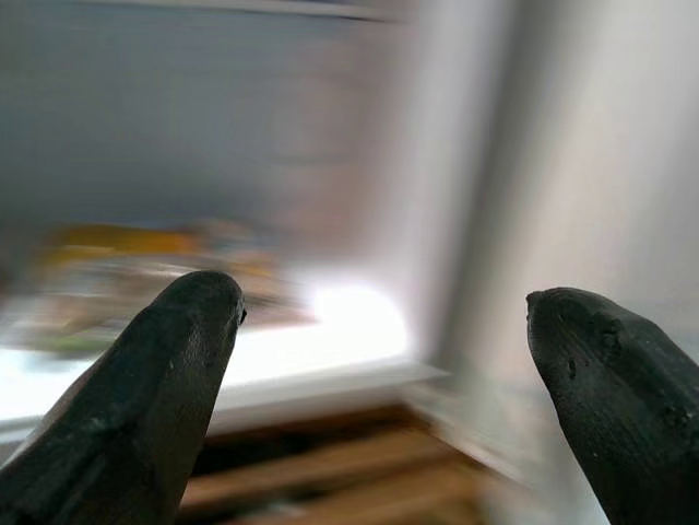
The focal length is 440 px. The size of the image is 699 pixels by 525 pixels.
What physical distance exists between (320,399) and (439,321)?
8.8cm

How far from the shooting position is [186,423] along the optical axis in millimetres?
72

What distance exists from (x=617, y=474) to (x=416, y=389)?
0.212 m

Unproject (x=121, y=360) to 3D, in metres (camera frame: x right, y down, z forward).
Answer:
(-0.033, 0.015, 0.063)

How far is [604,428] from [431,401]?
21.5 centimetres

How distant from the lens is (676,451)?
5.8 centimetres

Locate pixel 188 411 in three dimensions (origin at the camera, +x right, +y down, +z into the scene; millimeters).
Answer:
(-27, 25, 72)

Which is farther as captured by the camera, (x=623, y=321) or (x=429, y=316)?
(x=429, y=316)

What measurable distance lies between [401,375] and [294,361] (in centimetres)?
6.6

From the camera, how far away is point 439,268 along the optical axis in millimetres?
258

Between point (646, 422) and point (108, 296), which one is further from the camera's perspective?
point (108, 296)

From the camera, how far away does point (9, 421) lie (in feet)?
0.734

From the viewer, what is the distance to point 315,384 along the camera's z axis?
267 mm

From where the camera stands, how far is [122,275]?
28.3cm

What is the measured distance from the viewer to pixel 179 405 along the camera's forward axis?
68mm

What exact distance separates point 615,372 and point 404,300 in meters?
0.235

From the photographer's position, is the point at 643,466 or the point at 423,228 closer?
the point at 643,466

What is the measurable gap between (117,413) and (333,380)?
0.720ft

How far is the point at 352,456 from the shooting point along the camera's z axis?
0.265 m

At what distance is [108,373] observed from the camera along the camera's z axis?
0.199ft

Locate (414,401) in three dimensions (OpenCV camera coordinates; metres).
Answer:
(0.041, 0.093, 0.282)
